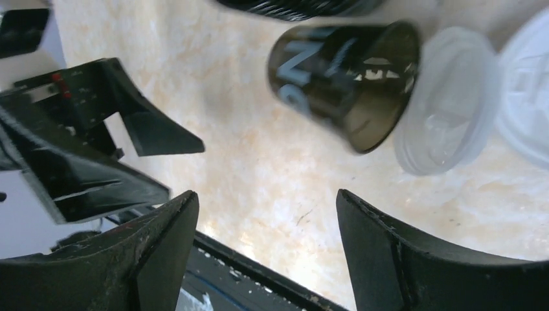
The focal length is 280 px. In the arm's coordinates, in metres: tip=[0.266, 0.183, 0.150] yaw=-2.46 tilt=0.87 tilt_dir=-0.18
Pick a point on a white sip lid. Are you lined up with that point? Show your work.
White sip lid: at (471, 83)
Going straight down, the gripper lands at: (360, 150)
Offset right in the picture ≈ 0.077 m
Offset up in the picture ≈ 0.060 m
Picture right, in the arm's axes = (cos(yaw), sin(yaw)) = (cos(-2.46), sin(-2.46)) = (-0.777, -0.630)
Picture up, in the arm's axes = (-sin(yaw), cos(yaw)) = (0.630, -0.777)
Move = offset right · picture right + offset up · picture up = 0.077 · (-0.777, -0.630) + 0.060 · (0.630, -0.777) = (-0.022, -0.095) m
Target = tip + move = (0.266, 0.183) + (-0.022, -0.095) = (0.244, 0.088) m
Distance to move = √((-0.022)² + (-0.095)²) = 0.098 m
Lined up (within 0.02 m)? 0.098 ≥ 0.02, so no
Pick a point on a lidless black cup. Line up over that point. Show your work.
Lidless black cup: at (342, 68)
Going straight down, the gripper lands at: (360, 150)
Offset right in the picture ≈ 0.016 m (as if seen from straight overhead; perspective puts the point's pixel left of the landing spot)
Offset up in the picture ≈ 0.067 m
Picture right, in the arm's axes = (cos(yaw), sin(yaw)) = (cos(-2.46), sin(-2.46)) = (-0.777, -0.630)
Picture up, in the arm's axes = (-sin(yaw), cos(yaw)) = (0.630, -0.777)
Move = offset right · picture right + offset up · picture up = 0.016 · (-0.777, -0.630) + 0.067 · (0.630, -0.777) = (0.030, -0.062) m
Target = tip + move = (0.266, 0.183) + (0.030, -0.062) = (0.296, 0.121) m
Distance to move = √(0.030² + (-0.062)²) = 0.069 m
Lined up to begin with (within 0.02 m)? 0.069 ≥ 0.02, so no
